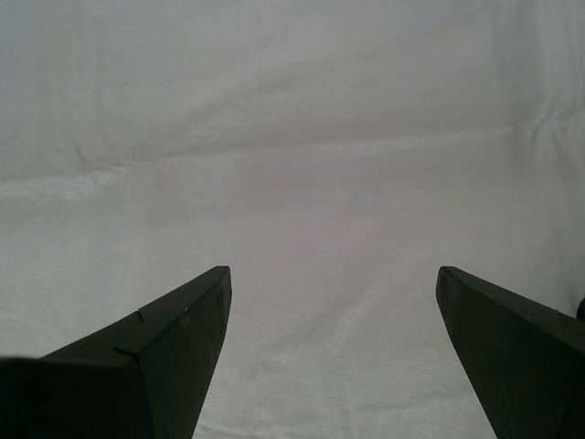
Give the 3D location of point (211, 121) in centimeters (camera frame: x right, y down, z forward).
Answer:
(-5.8, -6.9, 24.8)

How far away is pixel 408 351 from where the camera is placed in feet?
0.745

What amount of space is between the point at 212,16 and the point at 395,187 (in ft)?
0.602

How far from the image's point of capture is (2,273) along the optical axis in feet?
0.745

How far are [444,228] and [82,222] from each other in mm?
242

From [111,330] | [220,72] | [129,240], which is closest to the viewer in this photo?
[111,330]

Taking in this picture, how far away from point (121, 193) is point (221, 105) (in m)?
0.091

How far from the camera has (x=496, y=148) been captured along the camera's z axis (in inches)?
9.95

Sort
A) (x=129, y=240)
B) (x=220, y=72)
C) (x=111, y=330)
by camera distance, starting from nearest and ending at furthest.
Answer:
1. (x=111, y=330)
2. (x=129, y=240)
3. (x=220, y=72)

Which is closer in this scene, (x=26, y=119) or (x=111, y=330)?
(x=111, y=330)

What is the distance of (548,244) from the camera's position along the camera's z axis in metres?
0.242

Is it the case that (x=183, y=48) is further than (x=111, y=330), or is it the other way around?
(x=183, y=48)

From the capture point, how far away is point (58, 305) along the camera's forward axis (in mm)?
224

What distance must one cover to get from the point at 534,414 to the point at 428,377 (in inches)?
6.87

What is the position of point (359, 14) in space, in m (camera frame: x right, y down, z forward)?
(0.049, -0.155, 0.266)

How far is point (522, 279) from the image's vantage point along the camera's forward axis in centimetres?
23.8

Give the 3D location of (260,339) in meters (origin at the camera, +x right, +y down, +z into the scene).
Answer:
(-0.021, 0.075, 0.225)

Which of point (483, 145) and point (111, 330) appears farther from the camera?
point (483, 145)

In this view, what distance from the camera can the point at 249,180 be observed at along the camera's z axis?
0.794 feet

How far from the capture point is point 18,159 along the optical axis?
0.240 m

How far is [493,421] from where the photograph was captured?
79 mm

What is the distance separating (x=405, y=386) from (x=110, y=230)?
0.215 metres

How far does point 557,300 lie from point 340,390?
15.7 centimetres
